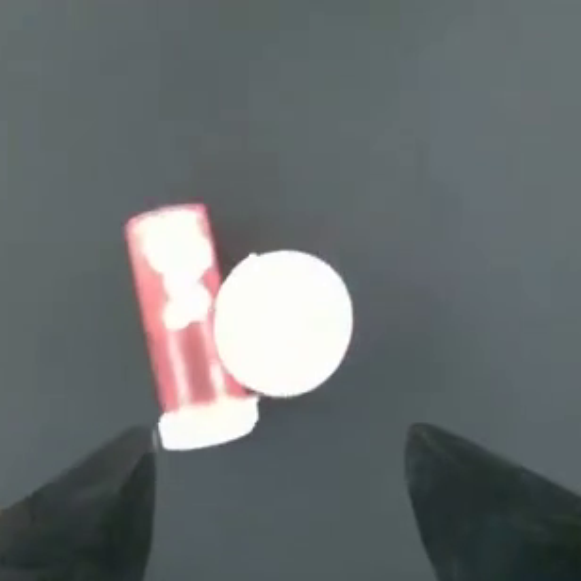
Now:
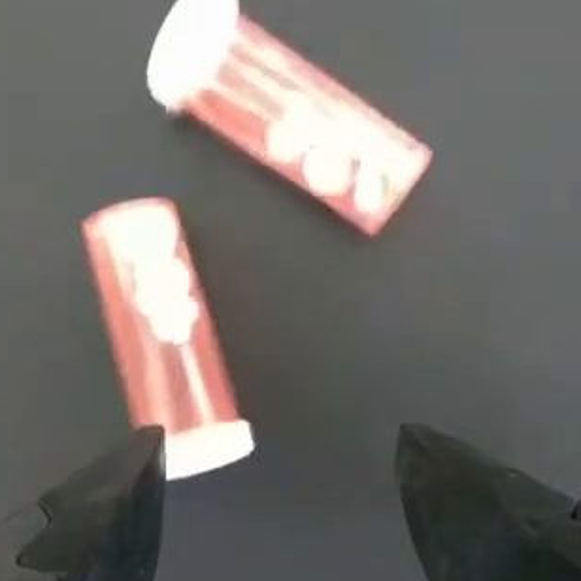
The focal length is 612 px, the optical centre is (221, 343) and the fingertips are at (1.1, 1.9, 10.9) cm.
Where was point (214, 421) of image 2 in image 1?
[227, 397]
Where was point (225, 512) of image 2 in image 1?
[230, 478]
